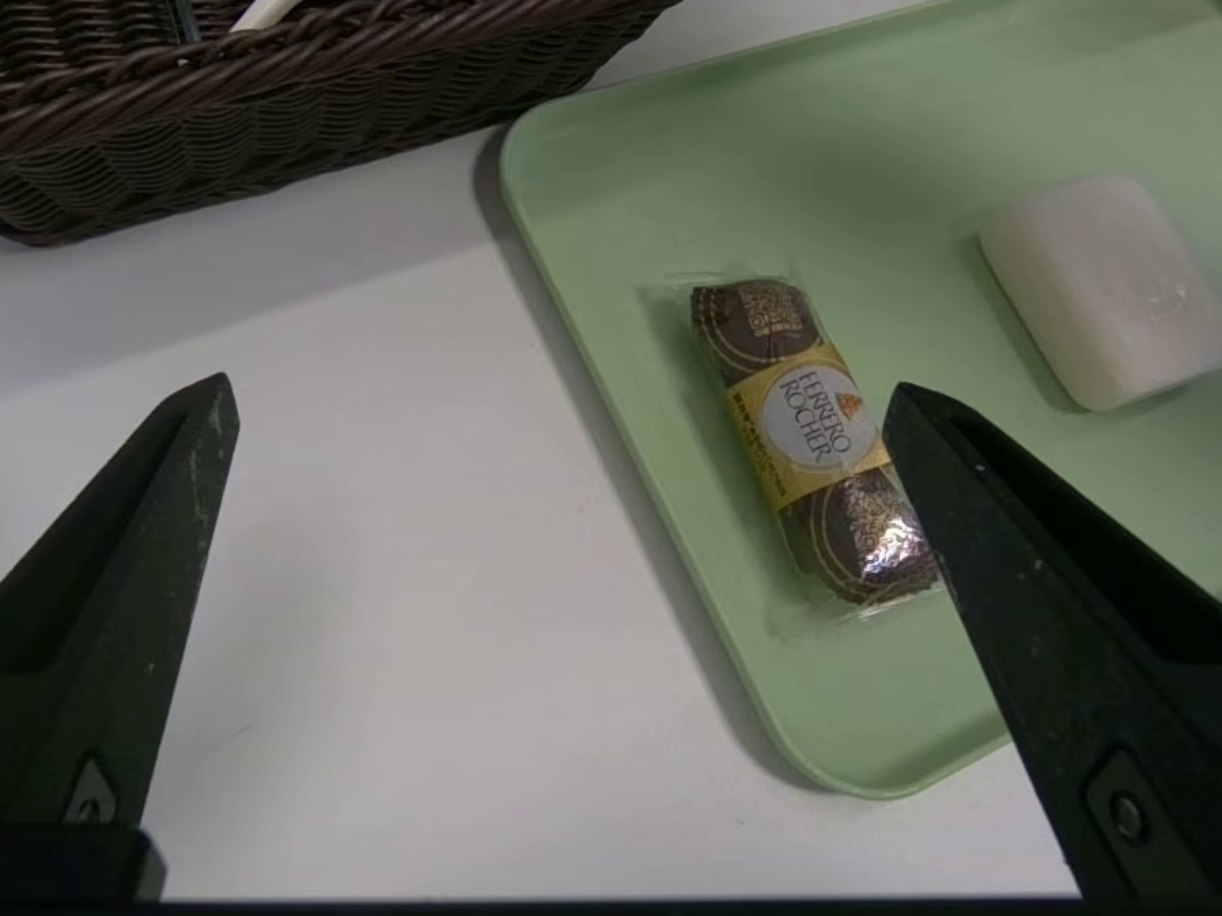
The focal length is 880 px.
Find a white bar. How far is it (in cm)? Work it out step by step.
Position in the image: (1112, 290)
Edges: (1048, 188), (1169, 388)
Size in pixels = sqrt((1169 - 1048)**2 + (388 - 188)**2) = 234 px
Real size ~ 8.5 cm
Distance = focal length * real size / size in pixels = 880 * 8.5 / 234 = 32.0 cm
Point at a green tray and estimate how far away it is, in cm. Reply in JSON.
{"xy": [843, 117], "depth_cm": 36.7}
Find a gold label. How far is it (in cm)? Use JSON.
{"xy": [809, 436], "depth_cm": 27.4}
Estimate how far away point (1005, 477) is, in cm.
9.8
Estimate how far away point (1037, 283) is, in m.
0.322
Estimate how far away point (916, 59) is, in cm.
38.5
